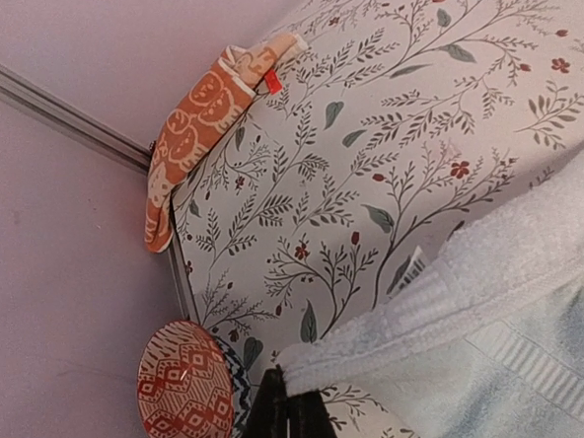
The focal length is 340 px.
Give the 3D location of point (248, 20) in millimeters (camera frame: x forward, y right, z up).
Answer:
(414, -61, 279)

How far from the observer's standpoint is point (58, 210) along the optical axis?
12.84 inches

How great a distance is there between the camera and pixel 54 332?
9.44 inches

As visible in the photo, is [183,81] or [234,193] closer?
[234,193]

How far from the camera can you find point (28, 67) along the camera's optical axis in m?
0.33

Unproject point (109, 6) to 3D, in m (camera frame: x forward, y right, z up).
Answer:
(0.324, -0.232, 0.269)

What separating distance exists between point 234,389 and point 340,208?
156mm

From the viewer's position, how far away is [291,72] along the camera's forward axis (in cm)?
35.7

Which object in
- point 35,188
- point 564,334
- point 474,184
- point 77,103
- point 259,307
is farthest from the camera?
point 77,103

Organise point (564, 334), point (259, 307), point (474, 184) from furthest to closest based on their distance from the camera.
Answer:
point (259, 307), point (474, 184), point (564, 334)

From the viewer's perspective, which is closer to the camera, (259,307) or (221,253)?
(259,307)

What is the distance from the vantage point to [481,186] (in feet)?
0.67

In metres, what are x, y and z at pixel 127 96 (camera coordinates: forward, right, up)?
(0.430, -0.240, 0.179)

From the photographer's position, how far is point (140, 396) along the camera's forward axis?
0.806ft

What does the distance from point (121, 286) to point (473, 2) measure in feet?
1.57

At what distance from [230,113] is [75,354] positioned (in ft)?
0.97

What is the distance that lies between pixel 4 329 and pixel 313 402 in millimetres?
277

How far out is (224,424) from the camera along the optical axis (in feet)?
0.79

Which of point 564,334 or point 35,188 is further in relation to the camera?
point 35,188

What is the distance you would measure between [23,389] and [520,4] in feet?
1.76

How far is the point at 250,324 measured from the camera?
0.28 meters

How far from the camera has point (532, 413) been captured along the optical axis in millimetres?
133

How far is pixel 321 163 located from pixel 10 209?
321 mm
